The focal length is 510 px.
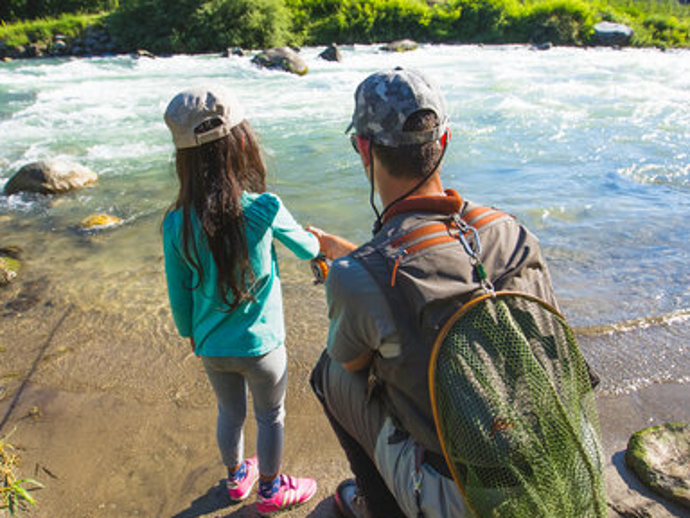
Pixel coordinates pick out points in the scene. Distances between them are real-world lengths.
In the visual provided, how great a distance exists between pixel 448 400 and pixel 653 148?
9846mm

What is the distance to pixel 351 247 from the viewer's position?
2.22m

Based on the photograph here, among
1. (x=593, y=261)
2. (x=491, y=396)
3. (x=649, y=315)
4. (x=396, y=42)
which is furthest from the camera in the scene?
(x=396, y=42)

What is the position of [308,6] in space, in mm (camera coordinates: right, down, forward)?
(-2448, -16434, 32853)

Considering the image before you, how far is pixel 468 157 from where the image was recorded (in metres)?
8.97

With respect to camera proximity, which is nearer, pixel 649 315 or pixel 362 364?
pixel 362 364

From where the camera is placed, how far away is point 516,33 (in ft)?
103

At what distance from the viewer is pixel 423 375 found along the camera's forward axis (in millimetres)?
1472

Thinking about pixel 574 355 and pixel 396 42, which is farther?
pixel 396 42

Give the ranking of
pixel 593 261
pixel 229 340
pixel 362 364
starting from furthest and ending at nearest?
1. pixel 593 261
2. pixel 229 340
3. pixel 362 364

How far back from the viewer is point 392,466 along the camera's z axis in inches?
68.6

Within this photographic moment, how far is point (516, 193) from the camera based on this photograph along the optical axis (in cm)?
720

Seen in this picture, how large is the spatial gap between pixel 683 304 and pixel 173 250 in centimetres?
410

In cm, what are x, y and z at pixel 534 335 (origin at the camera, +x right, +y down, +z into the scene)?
(55, 22, 150)

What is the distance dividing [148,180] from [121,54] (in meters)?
22.2

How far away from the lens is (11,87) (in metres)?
15.8

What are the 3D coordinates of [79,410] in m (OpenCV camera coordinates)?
(-1.65, 0.94, 3.07)

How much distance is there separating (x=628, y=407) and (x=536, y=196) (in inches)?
172

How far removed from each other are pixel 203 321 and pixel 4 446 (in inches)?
64.6

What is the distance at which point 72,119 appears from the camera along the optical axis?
11743 mm

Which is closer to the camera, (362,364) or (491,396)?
(491,396)

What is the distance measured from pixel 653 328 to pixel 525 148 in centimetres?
627

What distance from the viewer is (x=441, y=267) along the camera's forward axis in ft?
4.75
